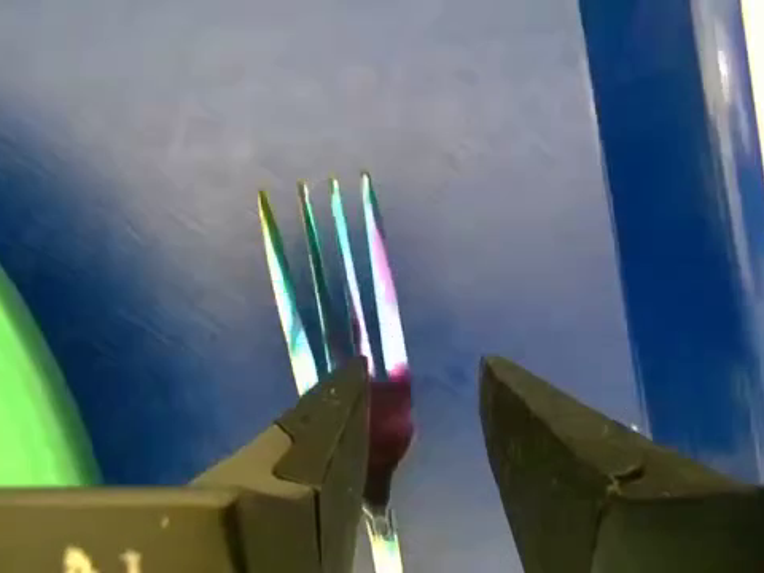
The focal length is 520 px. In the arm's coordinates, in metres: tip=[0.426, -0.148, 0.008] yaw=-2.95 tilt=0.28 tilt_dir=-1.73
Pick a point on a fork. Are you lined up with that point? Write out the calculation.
Fork: at (343, 343)
Where the gripper would land: (412, 363)
Gap right in the image ≈ -0.016 m
Gap up in the image ≈ 0.005 m
Image right, in the arm's axes = (cos(yaw), sin(yaw)) = (cos(-2.95), sin(-2.95)) = (-0.982, -0.190)
Image up, in the arm's axes = (-sin(yaw), cos(yaw)) = (0.190, -0.982)
Move = gap right × image right + gap up × image up = -0.016 × (-0.982, -0.190) + 0.005 × (0.190, -0.982) = (0.017, -0.002) m
Target = tip + move = (0.426, -0.148) + (0.017, -0.002) = (0.443, -0.150) m
Distance to move = √(0.017² + (-0.002)²) = 0.017 m
Lined up (within 0.02 m)? 0.017 < 0.02, so yes
